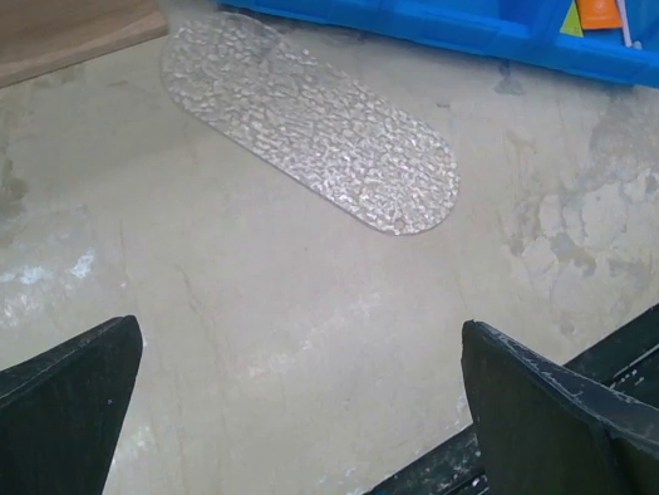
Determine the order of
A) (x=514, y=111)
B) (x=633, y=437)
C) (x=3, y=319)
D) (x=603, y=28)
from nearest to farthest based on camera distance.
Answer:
(x=633, y=437) < (x=3, y=319) < (x=514, y=111) < (x=603, y=28)

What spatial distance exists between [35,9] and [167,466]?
39.5 cm

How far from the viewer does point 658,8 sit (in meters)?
0.547

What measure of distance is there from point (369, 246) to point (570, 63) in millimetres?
272

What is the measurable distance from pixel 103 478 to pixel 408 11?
45.3cm

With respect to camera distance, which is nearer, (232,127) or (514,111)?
(232,127)

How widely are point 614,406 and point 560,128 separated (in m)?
0.500

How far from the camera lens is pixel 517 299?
468mm

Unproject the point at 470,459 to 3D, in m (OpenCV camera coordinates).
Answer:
(0.109, 0.165, 0.424)

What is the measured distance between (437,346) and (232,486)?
18.9 cm

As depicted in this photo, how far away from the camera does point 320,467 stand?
15.72 inches

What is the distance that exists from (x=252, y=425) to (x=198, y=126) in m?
0.251

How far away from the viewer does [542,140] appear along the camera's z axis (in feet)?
1.717

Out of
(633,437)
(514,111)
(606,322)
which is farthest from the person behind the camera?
(514,111)

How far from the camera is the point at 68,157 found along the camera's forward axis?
436 millimetres

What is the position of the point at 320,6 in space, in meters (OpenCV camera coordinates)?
(-0.008, -0.214, 0.478)

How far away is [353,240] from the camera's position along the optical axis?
0.458m

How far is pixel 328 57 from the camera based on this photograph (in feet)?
1.668

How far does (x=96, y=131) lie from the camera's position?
44.7 centimetres

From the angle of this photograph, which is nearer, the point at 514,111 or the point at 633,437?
the point at 633,437

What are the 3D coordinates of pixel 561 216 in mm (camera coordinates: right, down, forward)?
(214, -29, 500)

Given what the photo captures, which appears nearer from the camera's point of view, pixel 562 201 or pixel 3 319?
pixel 3 319

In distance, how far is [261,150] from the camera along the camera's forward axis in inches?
18.40
